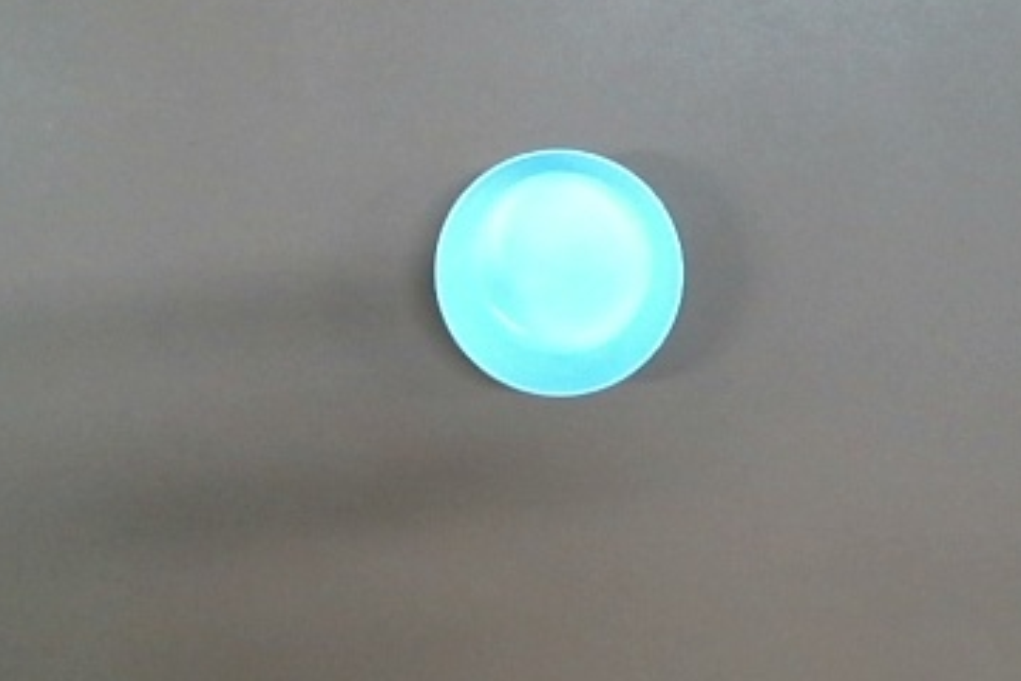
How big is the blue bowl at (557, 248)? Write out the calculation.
True span: about 12.5 cm
Opposite edges: (435, 273), (682, 273)
Span in the image = 682 - 435 = 247 px
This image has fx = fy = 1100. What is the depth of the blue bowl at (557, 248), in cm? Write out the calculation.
Depth = focal length * true span / span in the image = 1100 * 12.5 / 247 = 55.7 cm
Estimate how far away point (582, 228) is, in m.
0.571
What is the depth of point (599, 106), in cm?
55.7
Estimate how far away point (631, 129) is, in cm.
55.8
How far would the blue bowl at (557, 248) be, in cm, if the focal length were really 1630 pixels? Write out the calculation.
Depth = focal length * true span / span in the image = 1630 * 12.5 / 247 = 82.5 cm
